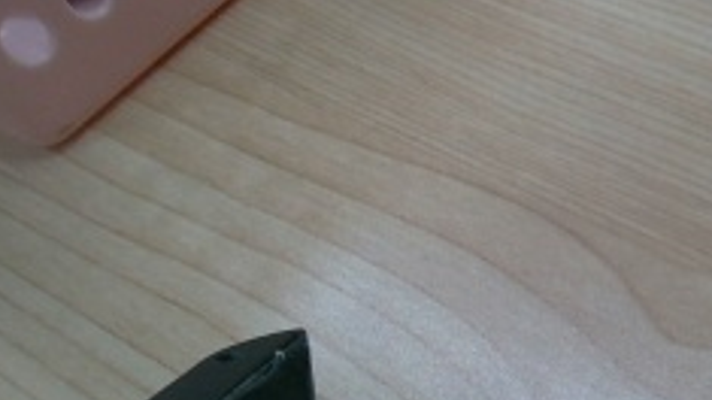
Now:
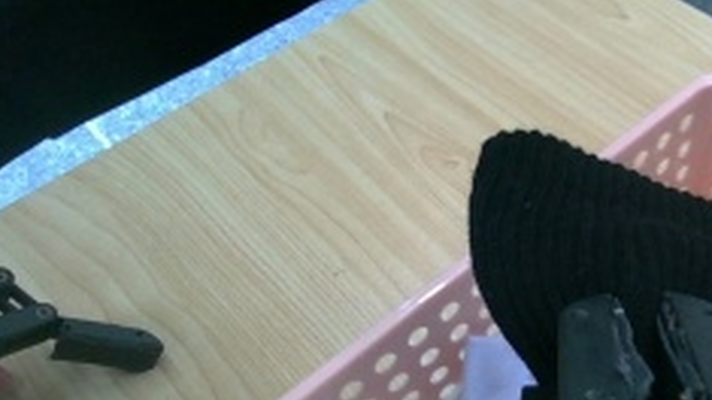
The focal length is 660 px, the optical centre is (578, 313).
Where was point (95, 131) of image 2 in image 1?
out of view
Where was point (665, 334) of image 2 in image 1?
on the gripper
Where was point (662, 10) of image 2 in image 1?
out of view
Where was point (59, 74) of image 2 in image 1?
out of view
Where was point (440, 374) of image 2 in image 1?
out of view
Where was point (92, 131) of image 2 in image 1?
out of view
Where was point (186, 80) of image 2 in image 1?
out of view
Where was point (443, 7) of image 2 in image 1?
out of view
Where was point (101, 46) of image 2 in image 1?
out of view
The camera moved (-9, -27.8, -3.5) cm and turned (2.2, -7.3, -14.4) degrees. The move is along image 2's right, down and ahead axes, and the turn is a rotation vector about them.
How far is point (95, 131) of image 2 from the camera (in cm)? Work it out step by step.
Match in image 1: out of view, so can't triangulate
Estimated depth ≈ 121.8 cm
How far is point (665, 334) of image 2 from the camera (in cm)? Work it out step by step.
Match in image 1: it moves with the camera, so can't triangulate
Estimated depth ≈ 9.8 cm
